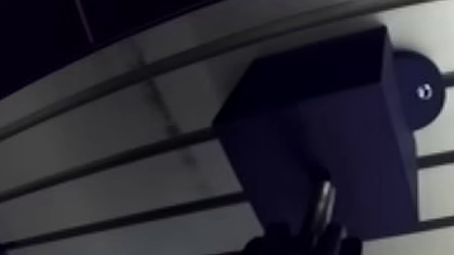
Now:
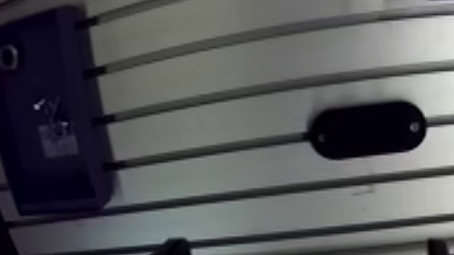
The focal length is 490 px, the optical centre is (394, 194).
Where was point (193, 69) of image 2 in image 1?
[81, 250]
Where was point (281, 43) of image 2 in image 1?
[151, 228]
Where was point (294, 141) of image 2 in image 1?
out of view
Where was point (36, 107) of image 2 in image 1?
out of view
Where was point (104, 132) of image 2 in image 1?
out of view
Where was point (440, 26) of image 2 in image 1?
hidden
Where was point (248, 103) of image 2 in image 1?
out of view
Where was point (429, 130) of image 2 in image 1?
out of view
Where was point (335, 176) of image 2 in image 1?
out of view
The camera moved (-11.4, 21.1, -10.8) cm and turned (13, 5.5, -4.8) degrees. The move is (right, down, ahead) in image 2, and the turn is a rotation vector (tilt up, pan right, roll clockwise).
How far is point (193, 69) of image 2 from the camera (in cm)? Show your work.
In image 1: (81, 250)
Lens distortion: too large to triangulate
Estimated depth ~ 40.7 cm
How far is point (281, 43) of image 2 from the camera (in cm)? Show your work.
In image 1: (151, 228)
Lens distortion: too large to triangulate
Estimated depth ~ 40.2 cm
